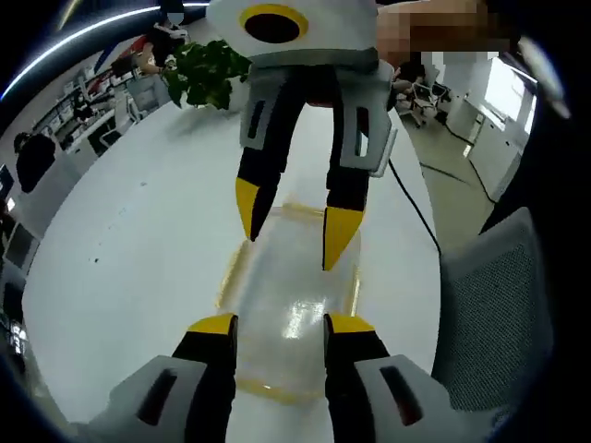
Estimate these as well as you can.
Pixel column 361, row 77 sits 3.1 in from the camera.
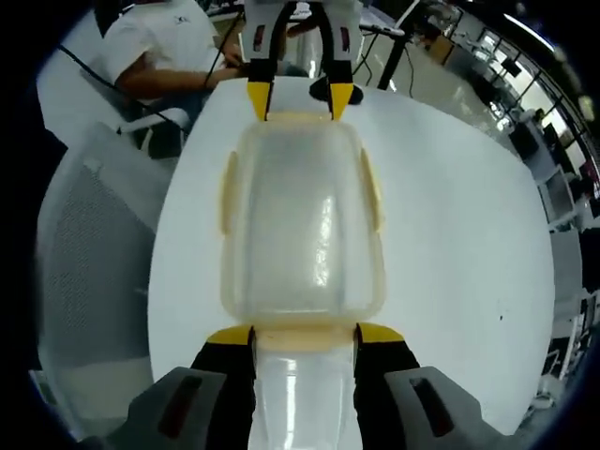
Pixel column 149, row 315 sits 7.3 in from the camera.
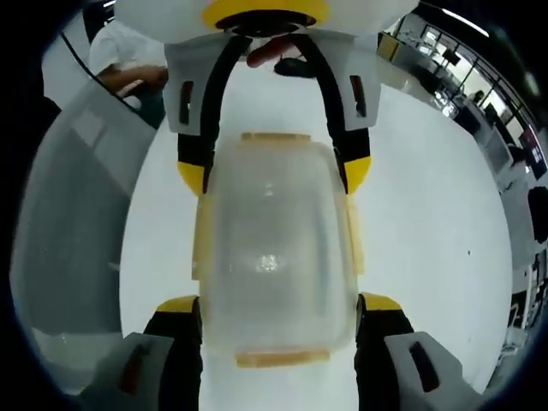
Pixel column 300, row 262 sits 6.3 in from the camera.
